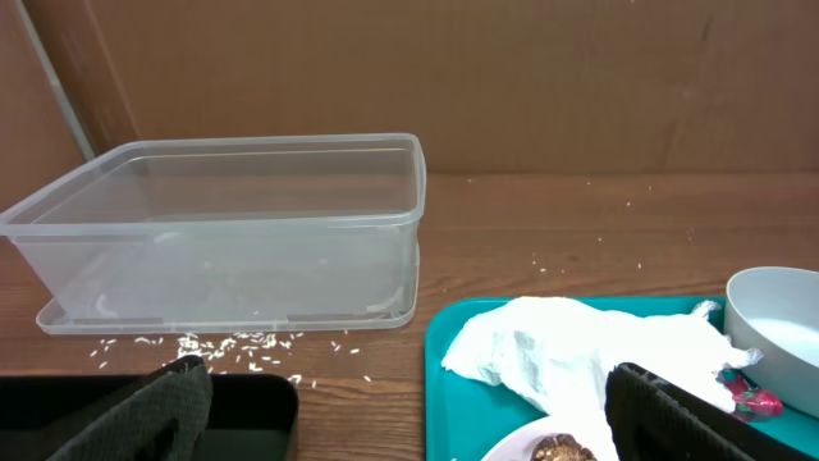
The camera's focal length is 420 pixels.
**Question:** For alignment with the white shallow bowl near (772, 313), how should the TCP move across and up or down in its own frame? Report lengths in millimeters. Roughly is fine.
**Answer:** 283 millimeters right / 126 millimeters down

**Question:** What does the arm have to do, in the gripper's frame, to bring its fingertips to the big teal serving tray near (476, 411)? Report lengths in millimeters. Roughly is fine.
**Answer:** 43 millimeters right / 150 millimeters down / 119 millimeters forward

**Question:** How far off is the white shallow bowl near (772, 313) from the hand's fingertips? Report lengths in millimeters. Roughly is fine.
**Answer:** about 364 millimeters

